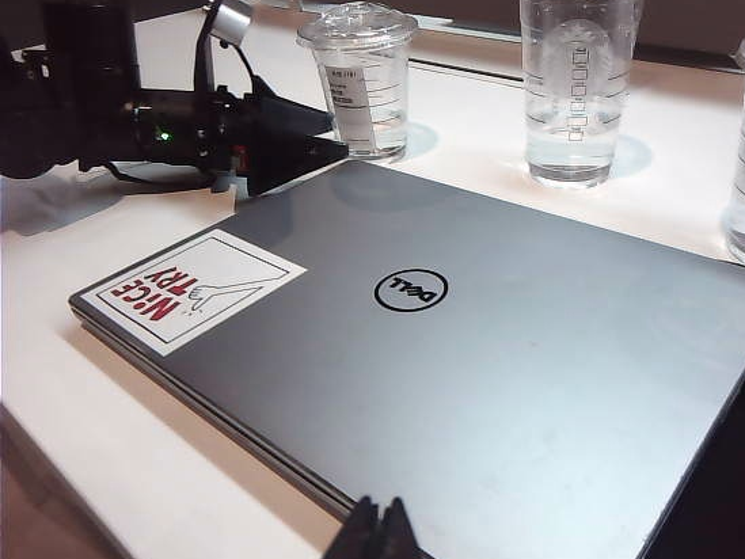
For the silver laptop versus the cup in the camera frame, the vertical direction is down.
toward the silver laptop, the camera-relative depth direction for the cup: closer
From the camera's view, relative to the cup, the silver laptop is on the right.
